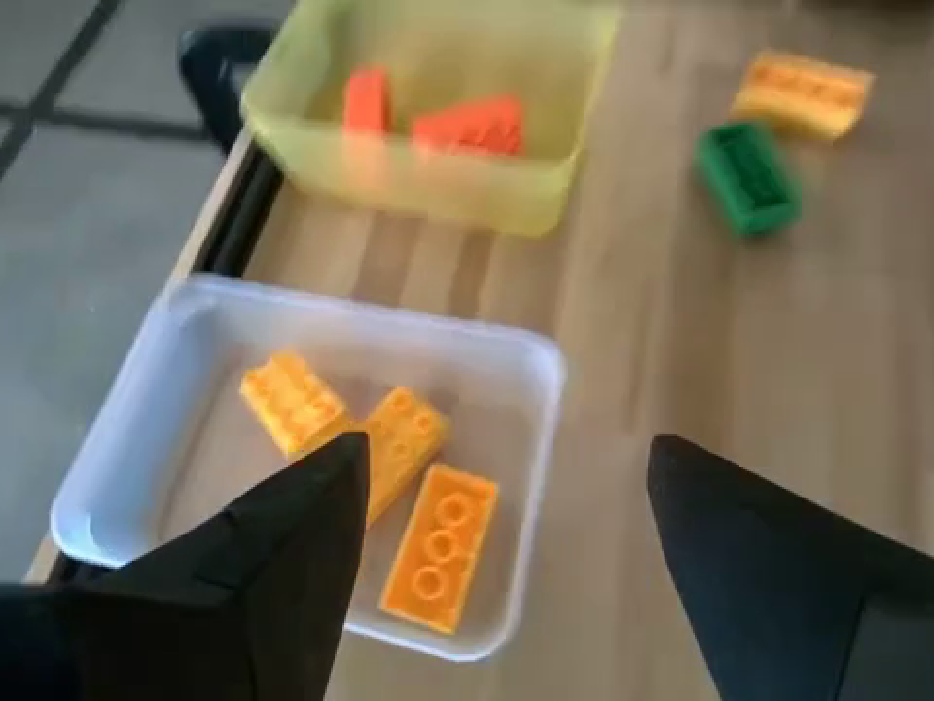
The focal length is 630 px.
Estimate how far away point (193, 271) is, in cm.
35.4
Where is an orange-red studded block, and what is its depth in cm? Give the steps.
Location: (479, 125)
Edges: (413, 125), (522, 125)
Size in the image = 522 - 413 = 109 px
True size ≈ 6.4 cm
Depth = focal length · true size / size in the image = 630 · 6.4 / 109 = 37.0 cm
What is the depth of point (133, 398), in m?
0.294
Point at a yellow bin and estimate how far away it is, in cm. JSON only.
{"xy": [462, 49], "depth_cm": 42.2}
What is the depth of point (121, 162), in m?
1.615
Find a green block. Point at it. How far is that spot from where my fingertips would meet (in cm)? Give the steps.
Where the fingertips would meet: pixel (521, 466), depth ≈ 11.0 cm
Green block: pixel (752, 184), depth ≈ 34.9 cm
Forward = object depth - fingertip depth = 34.9 - 11.0 = 23.9 cm
Right of the fingertips ≈ 15.1 cm
Down from the fingertips ≈ -11.5 cm
Straight-line distance = √(forward² + right² + down²) = √(23.9² + 15.1² + (-11.5)²) = 30.5 cm
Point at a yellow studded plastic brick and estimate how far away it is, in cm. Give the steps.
Location: (440, 548)
Edges: (415, 622), (469, 474)
Size in the image = √((469 - 415)² + (622 - 474)²) = 158 px
True size ≈ 6.5 cm
Depth = focal length · true size / size in the image = 630 · 6.5 / 158 = 25.9 cm
